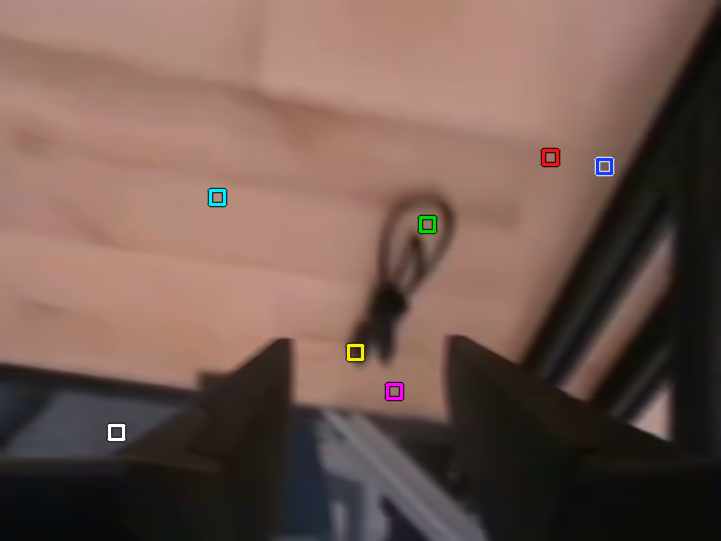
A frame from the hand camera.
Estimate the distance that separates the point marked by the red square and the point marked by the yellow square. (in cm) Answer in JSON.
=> {"answer_cm": 14.6}
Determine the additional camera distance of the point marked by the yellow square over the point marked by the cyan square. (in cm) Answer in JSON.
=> {"answer_cm": 5.7}
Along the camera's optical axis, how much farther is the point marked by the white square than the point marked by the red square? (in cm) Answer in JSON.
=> {"answer_cm": 10.8}
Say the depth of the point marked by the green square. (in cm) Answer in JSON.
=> {"answer_cm": 23.9}
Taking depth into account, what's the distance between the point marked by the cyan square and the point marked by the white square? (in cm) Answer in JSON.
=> {"answer_cm": 20.5}
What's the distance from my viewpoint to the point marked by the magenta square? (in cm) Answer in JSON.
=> {"answer_cm": 31.0}
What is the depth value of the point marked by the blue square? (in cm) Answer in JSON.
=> {"answer_cm": 22.2}
